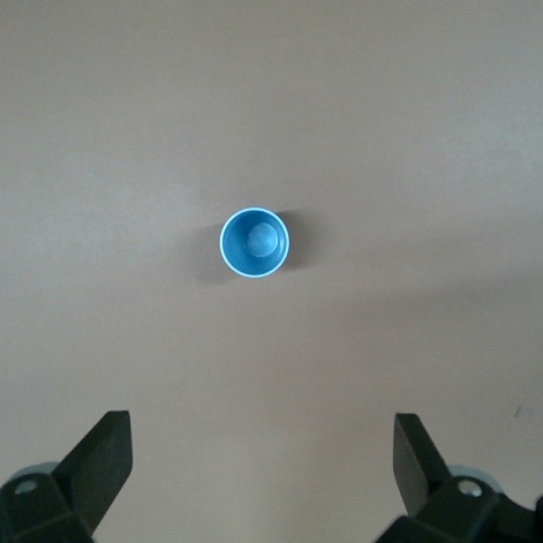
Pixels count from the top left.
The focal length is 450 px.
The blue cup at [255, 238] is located 44.6 centimetres from the end effector's fingertips.
